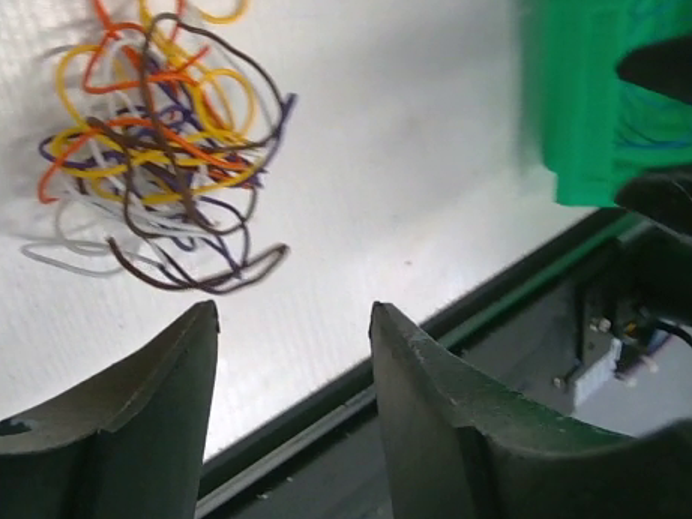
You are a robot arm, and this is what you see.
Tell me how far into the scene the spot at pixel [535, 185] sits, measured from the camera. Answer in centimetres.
37.5 cm or so.

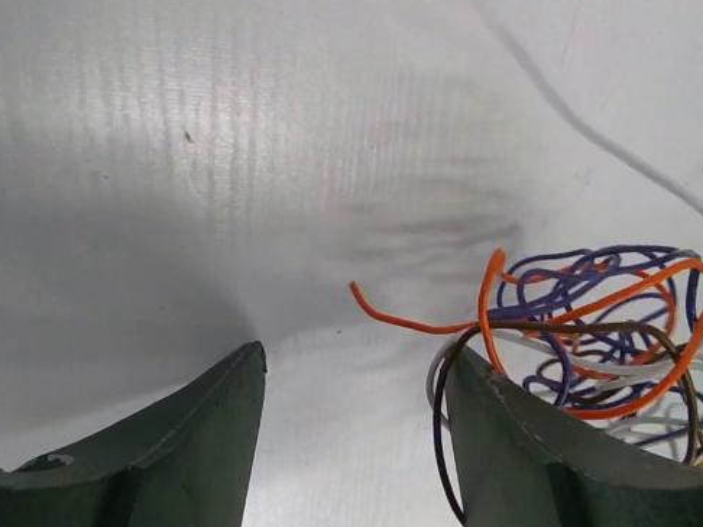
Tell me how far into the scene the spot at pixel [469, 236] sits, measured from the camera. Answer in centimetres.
17.0 cm or so.

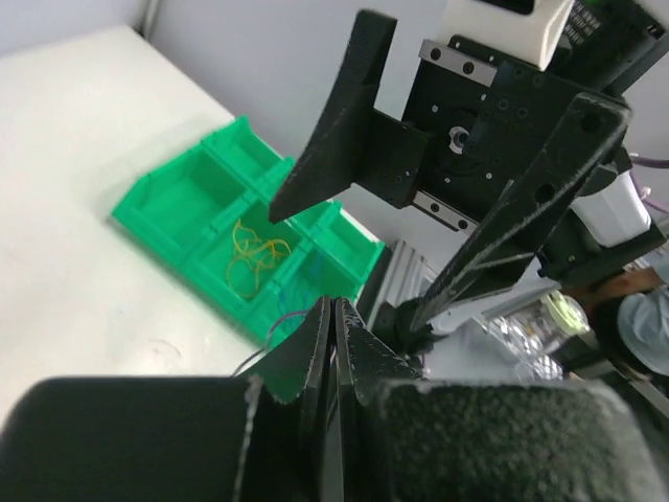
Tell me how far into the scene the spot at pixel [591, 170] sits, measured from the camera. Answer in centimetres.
17.8 cm or so.

